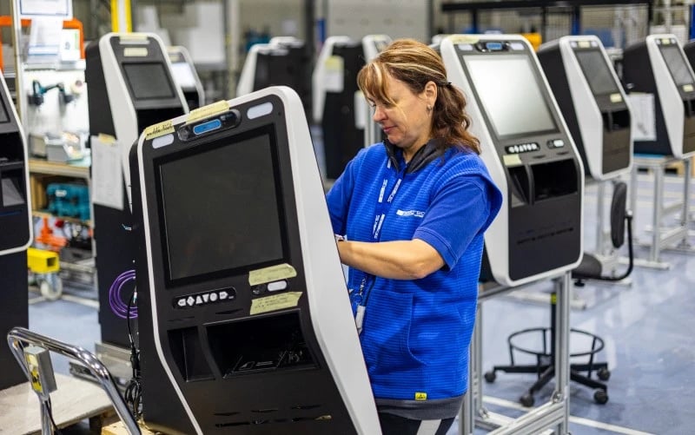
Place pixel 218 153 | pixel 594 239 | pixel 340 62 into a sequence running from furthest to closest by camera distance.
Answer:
pixel 340 62
pixel 594 239
pixel 218 153

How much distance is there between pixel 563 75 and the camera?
520 centimetres

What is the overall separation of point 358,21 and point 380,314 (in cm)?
1483

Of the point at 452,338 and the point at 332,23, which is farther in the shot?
the point at 332,23

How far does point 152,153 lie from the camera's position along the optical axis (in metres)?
1.85

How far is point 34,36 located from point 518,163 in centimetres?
332

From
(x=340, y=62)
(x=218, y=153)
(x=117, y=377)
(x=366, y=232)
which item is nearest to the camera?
(x=218, y=153)

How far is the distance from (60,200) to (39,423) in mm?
3441

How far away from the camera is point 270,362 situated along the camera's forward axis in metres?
1.86

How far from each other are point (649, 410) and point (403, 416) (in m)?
2.49

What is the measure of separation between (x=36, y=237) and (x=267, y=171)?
5537 millimetres

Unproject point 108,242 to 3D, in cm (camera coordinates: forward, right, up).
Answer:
(422, -113, -12)

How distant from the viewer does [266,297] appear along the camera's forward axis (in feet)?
5.58

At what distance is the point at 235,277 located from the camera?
1.74 m

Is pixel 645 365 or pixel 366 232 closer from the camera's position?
pixel 366 232

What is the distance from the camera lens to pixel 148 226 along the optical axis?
6.11 feet

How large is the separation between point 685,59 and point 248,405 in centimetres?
584

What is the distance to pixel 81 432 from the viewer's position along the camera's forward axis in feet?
12.8

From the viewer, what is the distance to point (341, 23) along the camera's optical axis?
16125 millimetres

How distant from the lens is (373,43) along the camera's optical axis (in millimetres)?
9180

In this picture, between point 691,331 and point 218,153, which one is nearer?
point 218,153

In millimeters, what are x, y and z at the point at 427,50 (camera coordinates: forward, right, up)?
(2062, 186, 386)

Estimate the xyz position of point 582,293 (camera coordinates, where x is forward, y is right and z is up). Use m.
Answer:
(6.00, 1.58, -0.51)
